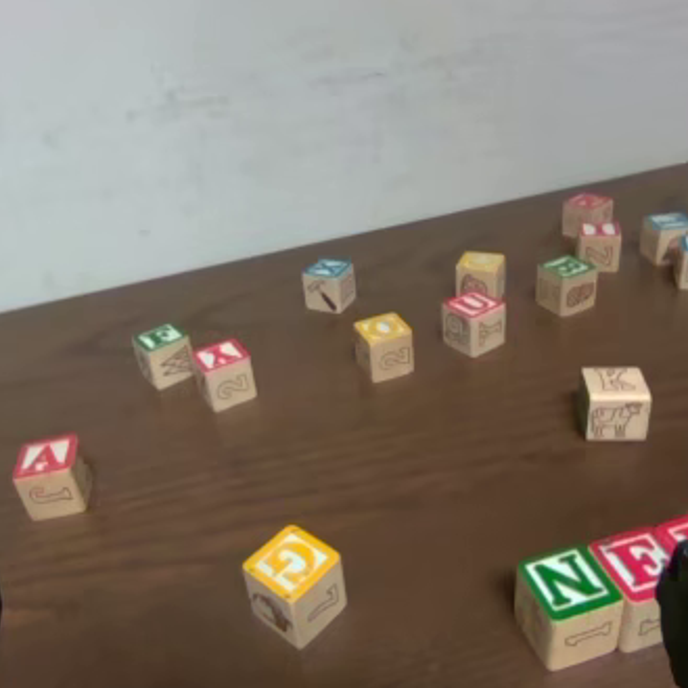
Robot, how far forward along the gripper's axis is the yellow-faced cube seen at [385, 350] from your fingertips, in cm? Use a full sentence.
To be level with the yellow-faced cube seen at [385, 350], the gripper must still advance 30.6 cm.
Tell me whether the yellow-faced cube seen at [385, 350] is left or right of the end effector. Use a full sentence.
To line up with the yellow-faced cube seen at [385, 350], the gripper must shift right.
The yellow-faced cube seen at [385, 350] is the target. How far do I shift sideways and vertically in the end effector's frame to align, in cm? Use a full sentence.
Move the gripper 3.9 cm to the right and 12.0 cm down.
